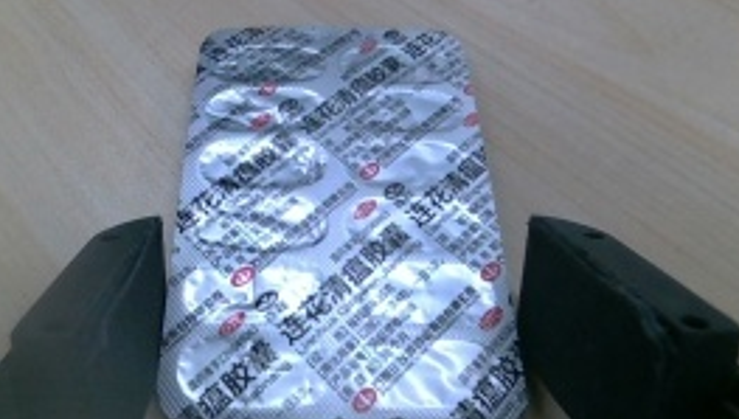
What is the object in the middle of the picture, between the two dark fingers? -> A silver blister pack
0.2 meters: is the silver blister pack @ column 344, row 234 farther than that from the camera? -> No.
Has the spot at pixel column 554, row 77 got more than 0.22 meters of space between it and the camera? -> No.
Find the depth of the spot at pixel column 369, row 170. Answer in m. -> About 0.100 meters.
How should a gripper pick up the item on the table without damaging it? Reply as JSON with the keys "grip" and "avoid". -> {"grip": "close gently on the two long side edges", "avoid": "squeezing hard or pressing on the foil"}
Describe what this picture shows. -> A foil pack printed with Chinese characters and small red logos lies on a light wood-look surface between two dark gripper fingers.
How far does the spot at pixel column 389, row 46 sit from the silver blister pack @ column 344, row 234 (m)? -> About 0.047 meters.
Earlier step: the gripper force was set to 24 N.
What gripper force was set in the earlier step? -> 24 N
